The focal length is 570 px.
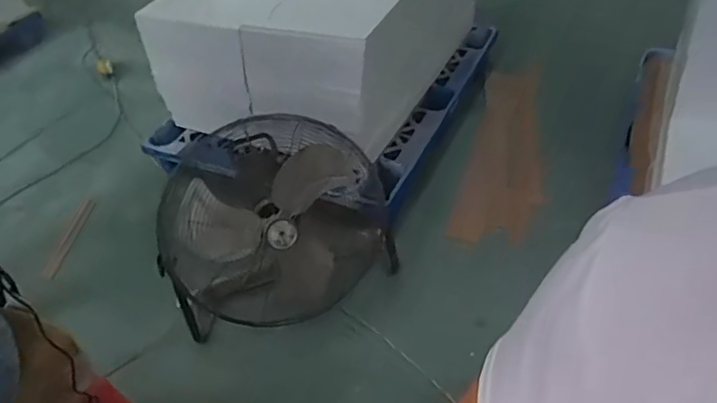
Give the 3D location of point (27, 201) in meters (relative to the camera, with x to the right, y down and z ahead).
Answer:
(-1.124, 0.001, 1.954)

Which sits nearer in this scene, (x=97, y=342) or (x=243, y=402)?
(x=243, y=402)

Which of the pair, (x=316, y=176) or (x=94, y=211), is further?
(x=94, y=211)

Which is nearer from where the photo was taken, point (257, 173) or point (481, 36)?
point (257, 173)

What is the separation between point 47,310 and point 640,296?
2.04 metres

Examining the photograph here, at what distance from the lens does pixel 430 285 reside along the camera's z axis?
180.7cm

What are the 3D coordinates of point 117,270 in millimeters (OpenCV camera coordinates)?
(-845, 241, 2014)

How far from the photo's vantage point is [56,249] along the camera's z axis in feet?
6.42

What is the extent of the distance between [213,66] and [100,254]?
806 millimetres

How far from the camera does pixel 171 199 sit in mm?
1298

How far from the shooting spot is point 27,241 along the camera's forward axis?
6.311 feet

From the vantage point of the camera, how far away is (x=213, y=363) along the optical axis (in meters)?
1.59

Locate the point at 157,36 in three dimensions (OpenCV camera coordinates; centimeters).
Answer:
(-60.2, -49.3, 171.9)

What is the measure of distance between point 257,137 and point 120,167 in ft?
3.65

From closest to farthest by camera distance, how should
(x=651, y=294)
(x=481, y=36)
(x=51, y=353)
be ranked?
(x=651, y=294)
(x=51, y=353)
(x=481, y=36)

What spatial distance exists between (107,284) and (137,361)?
543 mm

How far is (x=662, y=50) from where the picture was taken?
6.903ft

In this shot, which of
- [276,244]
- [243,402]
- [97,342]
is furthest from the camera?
[97,342]

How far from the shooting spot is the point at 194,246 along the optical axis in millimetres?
1359

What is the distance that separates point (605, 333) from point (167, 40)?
1.69 m

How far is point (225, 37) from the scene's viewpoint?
1616 millimetres

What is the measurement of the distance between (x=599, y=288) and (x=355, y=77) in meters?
1.34

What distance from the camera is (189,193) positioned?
1.31m
